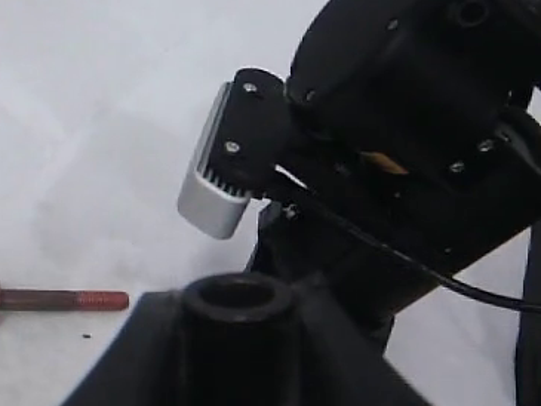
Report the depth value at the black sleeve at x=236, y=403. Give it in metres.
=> Approximately 0.102 m
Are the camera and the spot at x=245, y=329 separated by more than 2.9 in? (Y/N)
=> Y
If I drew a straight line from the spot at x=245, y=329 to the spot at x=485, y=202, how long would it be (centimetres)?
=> Approximately 17.0 cm
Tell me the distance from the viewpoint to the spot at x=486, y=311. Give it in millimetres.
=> Approximately 479 mm
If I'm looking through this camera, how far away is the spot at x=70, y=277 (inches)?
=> Approximately 14.0 in
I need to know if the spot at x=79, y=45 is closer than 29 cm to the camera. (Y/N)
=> N
